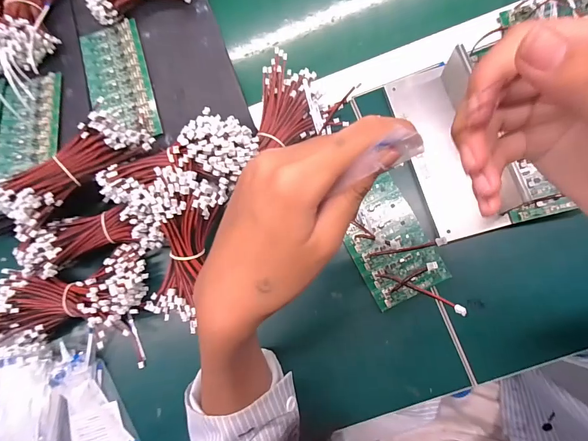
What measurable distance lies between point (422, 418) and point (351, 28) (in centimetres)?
48.5

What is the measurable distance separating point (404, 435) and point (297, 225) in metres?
0.38

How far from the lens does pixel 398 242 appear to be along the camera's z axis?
36.6 cm

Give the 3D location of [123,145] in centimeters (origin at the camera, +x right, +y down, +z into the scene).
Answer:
(-19.2, -8.4, 37.0)

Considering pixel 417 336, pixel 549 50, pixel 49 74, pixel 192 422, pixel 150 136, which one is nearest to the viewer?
pixel 549 50

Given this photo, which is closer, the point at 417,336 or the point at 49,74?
the point at 417,336

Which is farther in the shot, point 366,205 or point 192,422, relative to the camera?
point 366,205

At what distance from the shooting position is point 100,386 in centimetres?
37.6

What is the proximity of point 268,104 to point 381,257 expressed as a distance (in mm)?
218

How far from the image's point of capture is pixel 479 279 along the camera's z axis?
347 millimetres

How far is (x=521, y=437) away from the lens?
14.32 inches

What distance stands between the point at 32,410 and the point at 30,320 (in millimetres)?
99

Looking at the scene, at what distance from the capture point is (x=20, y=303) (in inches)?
14.13

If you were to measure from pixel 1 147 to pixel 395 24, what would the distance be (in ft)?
1.75

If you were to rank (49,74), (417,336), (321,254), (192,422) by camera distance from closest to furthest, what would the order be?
(321,254) < (192,422) < (417,336) < (49,74)

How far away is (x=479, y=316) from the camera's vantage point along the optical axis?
34.4 centimetres

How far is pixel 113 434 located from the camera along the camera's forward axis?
364 mm

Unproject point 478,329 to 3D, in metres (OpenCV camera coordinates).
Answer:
(0.192, 0.113, 0.342)

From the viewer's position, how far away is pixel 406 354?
1.140 ft

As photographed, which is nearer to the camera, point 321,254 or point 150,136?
point 321,254

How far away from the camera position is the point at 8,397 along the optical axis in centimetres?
36.8

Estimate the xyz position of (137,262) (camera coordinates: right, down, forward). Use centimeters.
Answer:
(-18.1, 4.9, 37.9)

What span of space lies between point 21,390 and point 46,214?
0.20 metres
